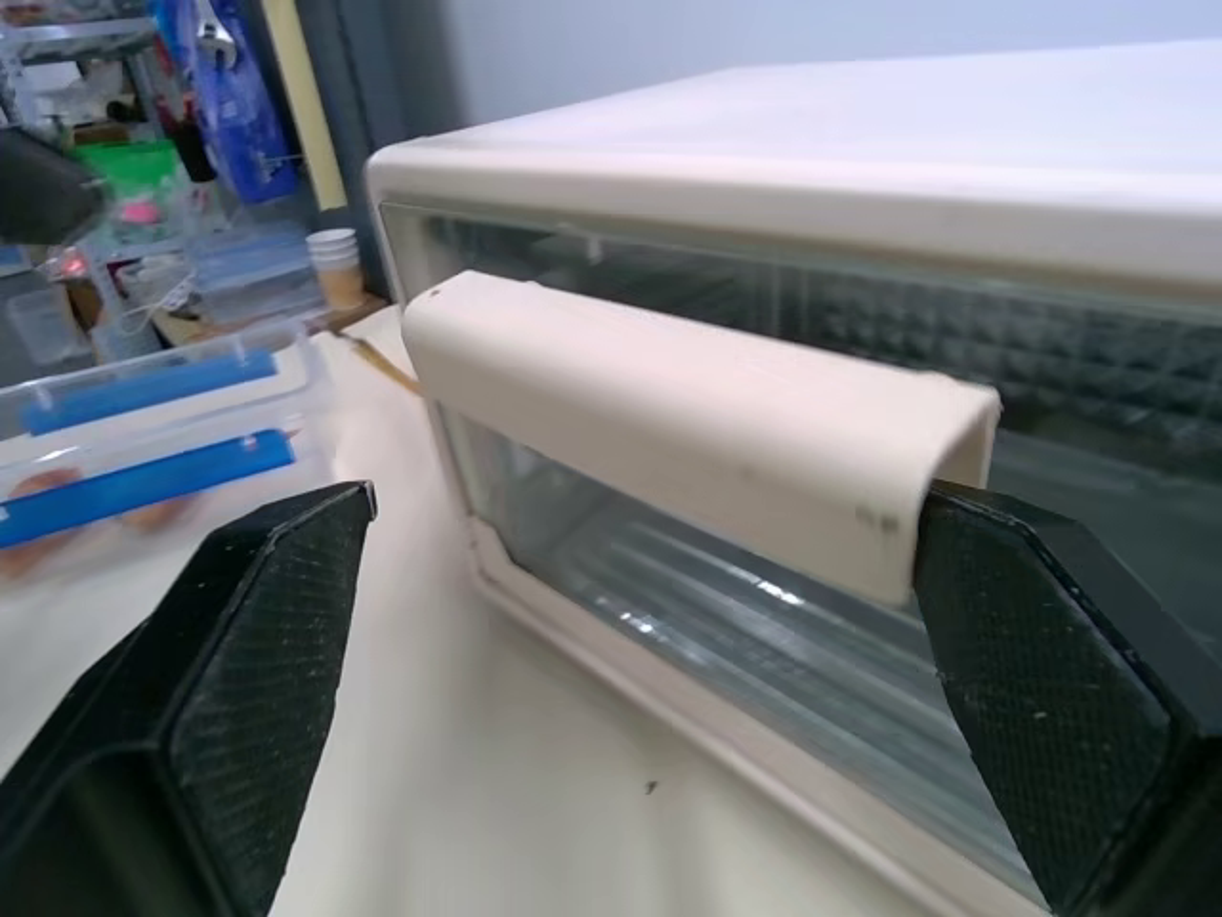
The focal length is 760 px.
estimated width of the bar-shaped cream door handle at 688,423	0.033 metres
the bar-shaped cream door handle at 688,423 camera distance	0.116 metres
